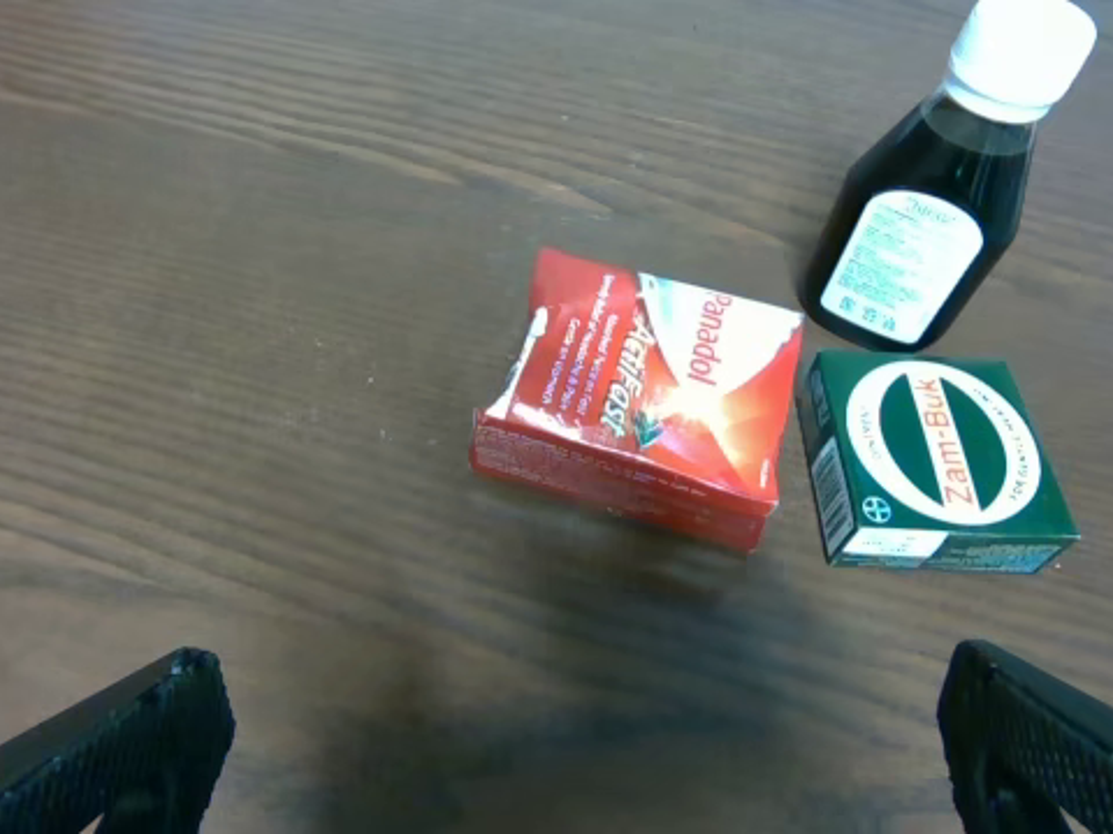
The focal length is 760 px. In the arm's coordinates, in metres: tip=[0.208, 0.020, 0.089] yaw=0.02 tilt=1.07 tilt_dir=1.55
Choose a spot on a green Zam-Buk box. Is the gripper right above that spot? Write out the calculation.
Green Zam-Buk box: pixel (935, 476)
Spot straight below the gripper: (523, 806)
Error right in the image ~ 0.111 m
Error up in the image ~ 0.083 m
Image right, in the arm's axes = (cos(yaw), sin(yaw)) = (cos(0.02), sin(0.02)) = (1.000, 0.020)
Image up, in the arm's axes = (-sin(yaw), cos(yaw)) = (-0.020, 1.000)
Move = error right * image right + error up * image up = 0.111 * (1.000, 0.020) + 0.083 * (-0.020, 1.000) = (0.109, 0.085) m
Target = tip + move = (0.208, 0.020) + (0.109, 0.085) = (0.317, 0.105) m
Distance to move = sqrt(0.109**2 + 0.085**2) = 0.138 m
Lined up (within 0.02 m)? 0.138 >= 0.02, so no
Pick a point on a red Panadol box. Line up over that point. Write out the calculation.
Red Panadol box: pixel (636, 418)
Spot straight below the gripper: (523, 806)
Error right in the image ~ 0.025 m
Error up in the image ~ 0.093 m
Image right, in the arm's axes = (cos(yaw), sin(yaw)) = (cos(0.02), sin(0.02)) = (1.000, 0.020)
Image up, in the arm's axes = (-sin(yaw), cos(yaw)) = (-0.020, 1.000)
Move = error right * image right + error up * image up = 0.025 * (1.000, 0.020) + 0.093 * (-0.020, 1.000) = (0.023, 0.093) m
Target = tip + move = (0.208, 0.020) + (0.023, 0.093) = (0.231, 0.113) m
Distance to move = sqrt(0.023**2 + 0.093**2) = 0.096 m
Already lined up (within 0.02 m)? 0.096 >= 0.02, so no
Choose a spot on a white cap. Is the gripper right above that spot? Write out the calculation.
White cap: pixel (1028, 38)
Spot straight below the gripper: (523, 806)
Error right in the image ~ 0.114 m
Error up in the image ~ 0.159 m
Image right, in the arm's axes = (cos(yaw), sin(yaw)) = (cos(0.02), sin(0.02)) = (1.000, 0.020)
Image up, in the arm's axes = (-sin(yaw), cos(yaw)) = (-0.020, 1.000)
Move = error right * image right + error up * image up = 0.114 * (1.000, 0.020) + 0.159 * (-0.020, 1.000) = (0.111, 0.161) m
Target = tip + move = (0.208, 0.020) + (0.111, 0.161) = (0.319, 0.181) m
Distance to move = sqrt(0.111**2 + 0.161**2) = 0.196 m
Lined up (within 0.02 m)? 0.196 >= 0.02, so no
